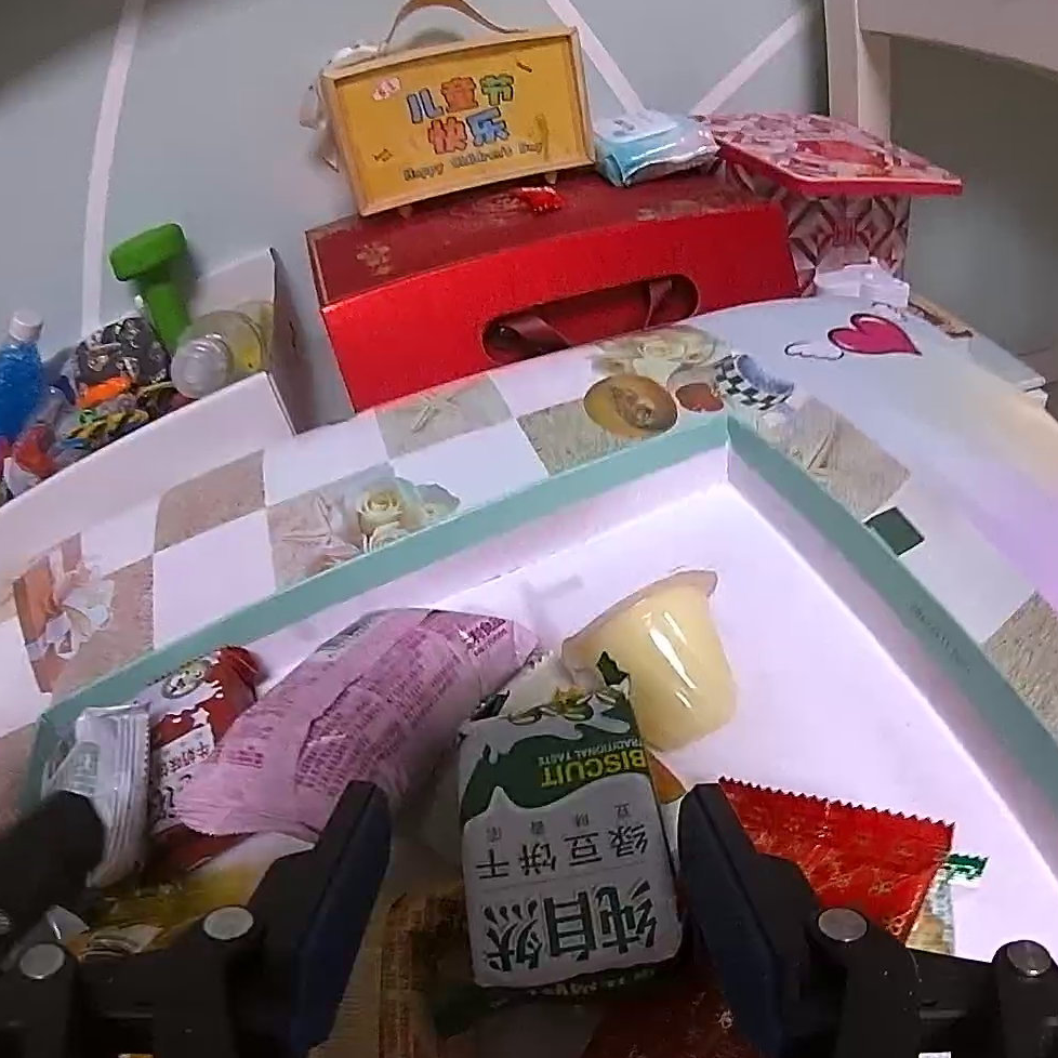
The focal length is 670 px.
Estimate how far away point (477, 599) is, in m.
0.236
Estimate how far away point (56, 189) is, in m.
0.395
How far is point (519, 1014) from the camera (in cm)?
14.2
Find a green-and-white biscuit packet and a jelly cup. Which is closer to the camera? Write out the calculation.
Green-and-white biscuit packet: pixel (571, 851), depth ≈ 12.7 cm
Jelly cup: pixel (662, 658), depth ≈ 17.1 cm
Depths: 12.7 < 17.1
Closer to the camera: green-and-white biscuit packet
